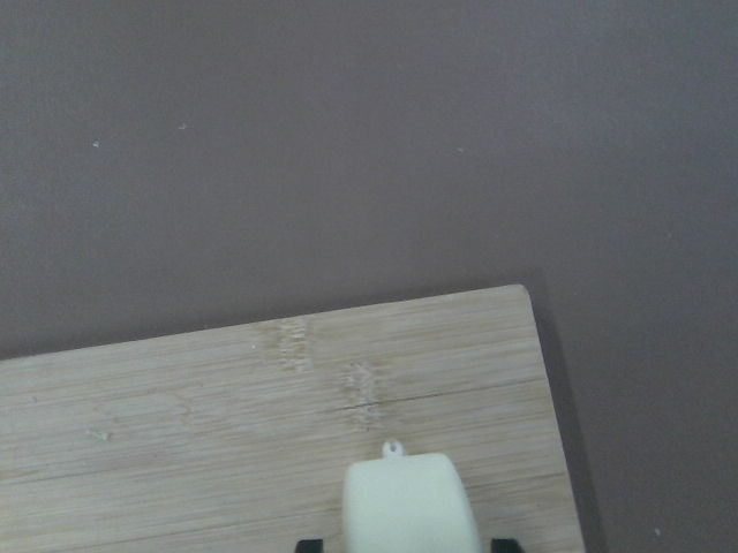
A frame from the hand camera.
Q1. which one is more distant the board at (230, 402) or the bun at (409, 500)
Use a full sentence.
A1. Measured from the camera, the farther of the board at (230, 402) and the bun at (409, 500) is the board.

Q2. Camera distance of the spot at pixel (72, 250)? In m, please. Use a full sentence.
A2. In this image, the depth of the spot at pixel (72, 250) is roughly 0.21 m.

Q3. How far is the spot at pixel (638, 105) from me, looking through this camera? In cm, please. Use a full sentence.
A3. The estimated depth of the spot at pixel (638, 105) from the camera is 22 cm.

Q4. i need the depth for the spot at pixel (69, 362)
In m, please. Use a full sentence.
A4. Measured from the camera, the spot at pixel (69, 362) is 0.19 m away.

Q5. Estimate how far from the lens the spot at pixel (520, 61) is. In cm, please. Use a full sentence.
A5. The spot at pixel (520, 61) lies at roughly 23 cm from the camera.

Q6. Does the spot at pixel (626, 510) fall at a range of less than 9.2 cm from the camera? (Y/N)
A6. N

